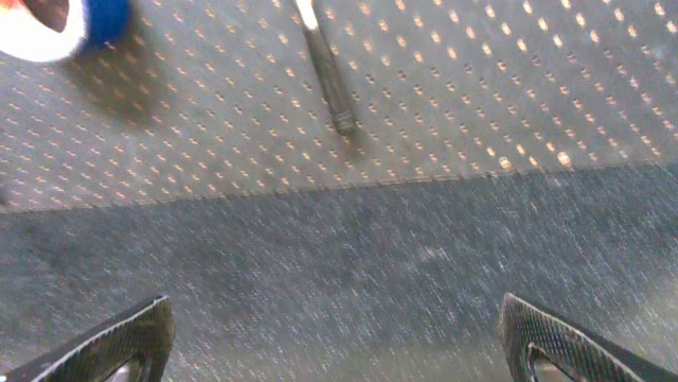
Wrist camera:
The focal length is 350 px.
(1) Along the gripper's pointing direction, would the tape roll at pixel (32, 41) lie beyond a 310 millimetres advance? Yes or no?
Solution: no
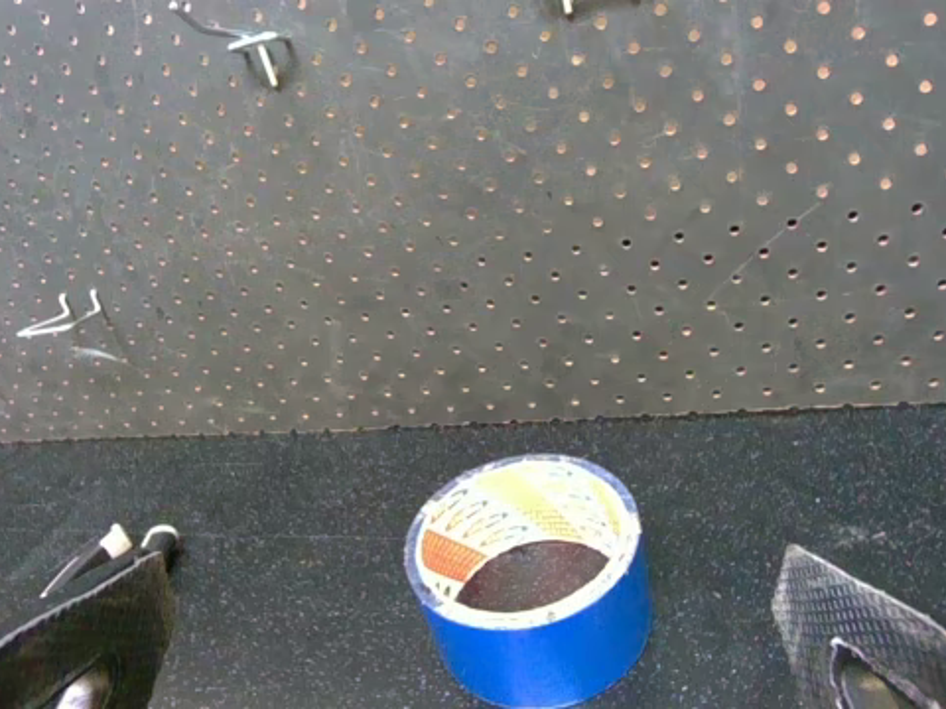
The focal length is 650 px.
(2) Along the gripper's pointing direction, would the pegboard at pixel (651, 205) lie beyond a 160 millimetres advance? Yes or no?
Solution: yes
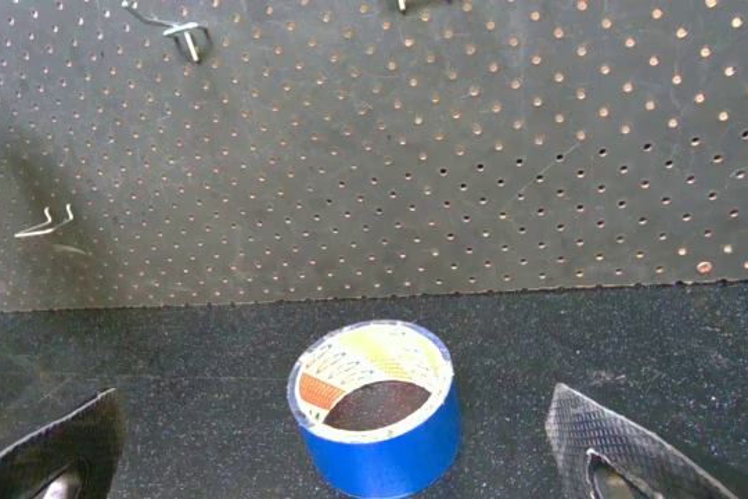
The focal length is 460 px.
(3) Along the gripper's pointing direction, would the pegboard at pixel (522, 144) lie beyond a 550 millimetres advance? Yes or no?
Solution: no
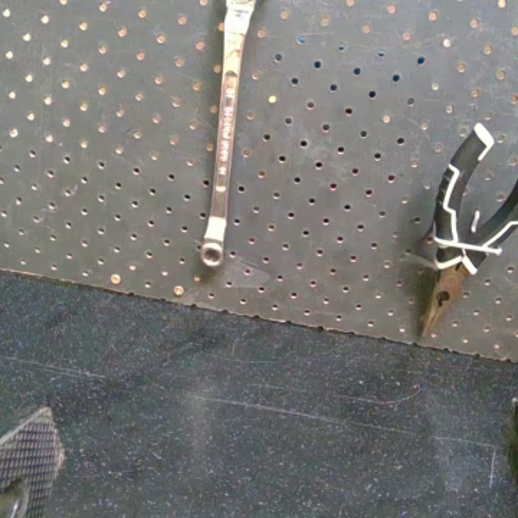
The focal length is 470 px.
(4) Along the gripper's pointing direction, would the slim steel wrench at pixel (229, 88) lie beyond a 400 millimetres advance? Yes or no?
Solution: no
